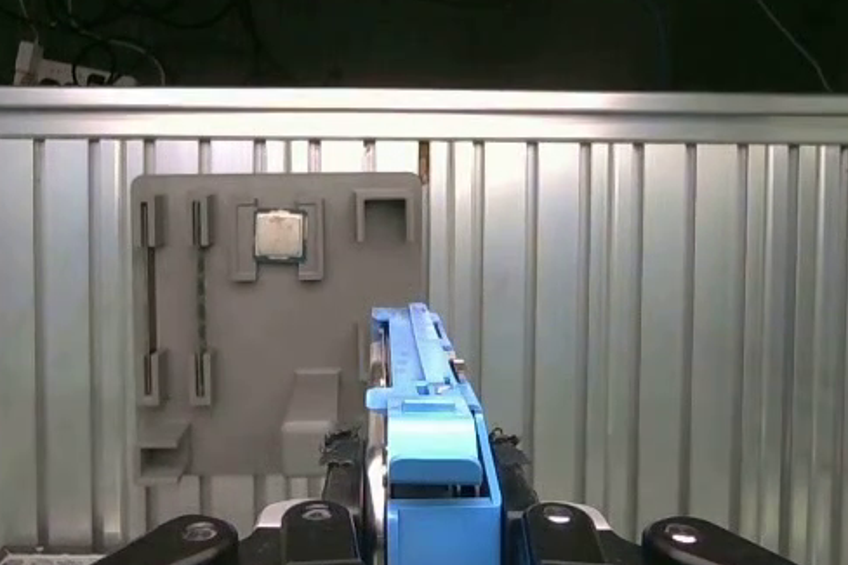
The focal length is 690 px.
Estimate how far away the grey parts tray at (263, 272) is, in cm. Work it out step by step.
Physical span ≈ 21.3 cm
Edge pixels: (277, 176), (280, 472)
Apparent span = √((280 - 277)² + (472 - 176)²) = 296 px
Depth = focal length × physical span / apparent span = 690 × 21.3 / 296 = 49.7 cm
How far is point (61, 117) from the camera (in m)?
0.493
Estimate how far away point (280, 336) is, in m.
0.490
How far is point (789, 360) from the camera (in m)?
0.513
